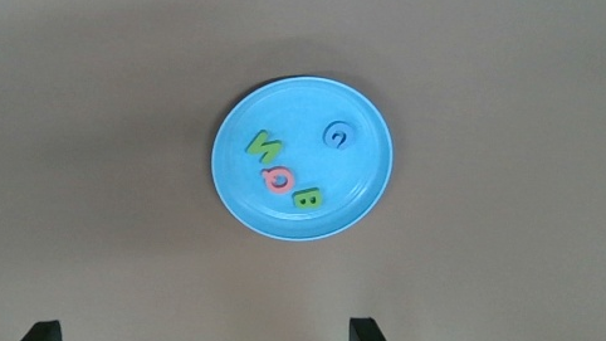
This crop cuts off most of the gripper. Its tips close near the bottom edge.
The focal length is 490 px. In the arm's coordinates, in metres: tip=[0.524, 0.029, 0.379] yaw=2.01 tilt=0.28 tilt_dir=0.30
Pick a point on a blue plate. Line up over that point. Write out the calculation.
Blue plate: pixel (303, 151)
Spot straight below the gripper: (238, 66)
Gap right in the image ≈ 0.074 m
Gap up in the image ≈ -0.098 m
Image right, in the arm's axes = (cos(yaw), sin(yaw)) = (cos(2.01), sin(2.01)) = (-0.425, 0.905)
Image up, in the arm's axes = (-sin(yaw), cos(yaw)) = (-0.905, -0.425)
Move = gap right * image right + gap up * image up = 0.074 * (-0.425, 0.905) + (-0.098) * (-0.905, -0.425) = (0.057, 0.109) m
Target = tip + move = (0.524, 0.029) + (0.057, 0.109) = (0.581, 0.138) m
Length of the move = sqrt(0.057^2 + 0.109^2) = 0.123 m
Lined up before moving (within 0.02 m)? 0.123 >= 0.02, so no
